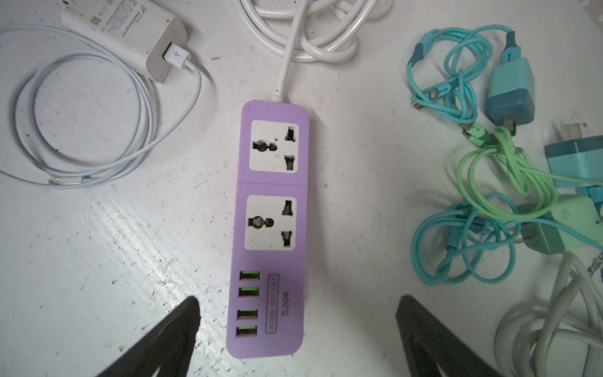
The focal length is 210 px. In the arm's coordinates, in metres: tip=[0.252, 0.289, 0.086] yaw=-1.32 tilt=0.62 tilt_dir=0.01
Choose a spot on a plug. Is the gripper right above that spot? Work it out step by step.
Plug: at (512, 109)
Going straight down, the gripper lands at: (286, 276)
Gap right in the picture: about 0.206 m
Gap up in the picture: about 0.128 m
Picture right, in the arm's axes = (cos(yaw), sin(yaw)) = (cos(-1.32), sin(-1.32)) = (0.248, -0.969)
Picture up, in the arm's axes = (-sin(yaw), cos(yaw)) = (0.969, 0.248)
Move = gap right * picture right + gap up * picture up = 0.206 * (0.248, -0.969) + 0.128 * (0.969, 0.248) = (0.175, -0.168) m
Target = tip + move = (0.252, 0.289) + (0.175, -0.168) = (0.427, 0.121) m
Distance to move = sqrt(0.175^2 + (-0.168)^2) = 0.243 m
Lined up (within 0.02 m)? 0.243 >= 0.02, so no
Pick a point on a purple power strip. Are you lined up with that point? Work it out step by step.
Purple power strip: at (264, 329)
Going straight down, the gripper lands at: (286, 276)
Gap right in the picture: about -0.013 m
Gap up in the picture: about -0.029 m
Picture right, in the arm's axes = (cos(yaw), sin(yaw)) = (cos(-1.32), sin(-1.32)) = (0.248, -0.969)
Picture up, in the arm's axes = (-sin(yaw), cos(yaw)) = (0.969, 0.248)
Move = gap right * picture right + gap up * picture up = -0.013 * (0.248, -0.969) + (-0.029) * (0.969, 0.248) = (-0.031, 0.005) m
Target = tip + move = (0.252, 0.289) + (-0.031, 0.005) = (0.221, 0.294) m
Distance to move = sqrt((-0.031)^2 + 0.005^2) = 0.031 m
Lined up (within 0.02 m)? 0.031 >= 0.02, so no
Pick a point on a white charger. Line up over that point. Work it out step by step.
White charger: at (133, 28)
Going straight down, the gripper lands at: (286, 276)
Gap right in the picture: about -0.109 m
Gap up in the picture: about 0.160 m
Picture right, in the arm's axes = (cos(yaw), sin(yaw)) = (cos(-1.32), sin(-1.32)) = (0.248, -0.969)
Picture up, in the arm's axes = (-sin(yaw), cos(yaw)) = (0.969, 0.248)
Move = gap right * picture right + gap up * picture up = -0.109 * (0.248, -0.969) + 0.160 * (0.969, 0.248) = (0.128, 0.145) m
Target = tip + move = (0.252, 0.289) + (0.128, 0.145) = (0.380, 0.434) m
Distance to move = sqrt(0.128^2 + 0.145^2) = 0.193 m
Lined up before moving (within 0.02 m)? 0.193 >= 0.02, so no
